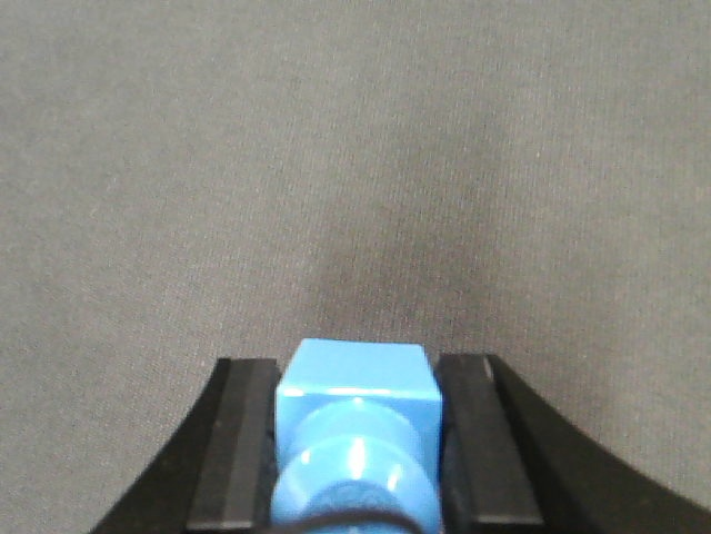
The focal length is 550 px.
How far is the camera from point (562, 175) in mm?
281

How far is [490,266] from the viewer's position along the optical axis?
0.274 meters

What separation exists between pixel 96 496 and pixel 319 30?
268 mm

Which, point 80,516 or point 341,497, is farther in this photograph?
point 80,516

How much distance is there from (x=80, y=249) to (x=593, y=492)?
287 mm

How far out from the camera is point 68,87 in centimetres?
31.8

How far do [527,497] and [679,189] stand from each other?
0.819 feet

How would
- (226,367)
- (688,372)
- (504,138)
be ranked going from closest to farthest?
(226,367) < (688,372) < (504,138)

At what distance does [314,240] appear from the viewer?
0.285m

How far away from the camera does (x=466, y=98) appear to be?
0.974ft

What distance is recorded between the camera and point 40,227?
0.977ft

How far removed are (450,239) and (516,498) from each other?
20.9 cm

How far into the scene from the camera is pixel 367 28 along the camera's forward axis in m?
0.312

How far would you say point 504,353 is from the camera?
263 mm

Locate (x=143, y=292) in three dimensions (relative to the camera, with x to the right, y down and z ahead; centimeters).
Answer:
(-10.9, 2.2, 28.5)

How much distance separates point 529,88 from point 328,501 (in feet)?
0.873

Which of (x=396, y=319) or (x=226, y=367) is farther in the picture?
(x=396, y=319)

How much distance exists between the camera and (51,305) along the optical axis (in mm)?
287

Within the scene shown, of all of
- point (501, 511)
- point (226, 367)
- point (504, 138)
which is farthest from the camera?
point (504, 138)

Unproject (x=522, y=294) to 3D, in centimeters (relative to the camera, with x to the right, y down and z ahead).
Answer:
(8.2, 2.2, 26.9)

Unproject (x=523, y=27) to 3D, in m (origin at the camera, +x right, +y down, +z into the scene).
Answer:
(0.093, -0.122, 0.304)

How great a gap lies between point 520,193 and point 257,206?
0.137 meters

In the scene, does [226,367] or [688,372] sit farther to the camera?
[688,372]
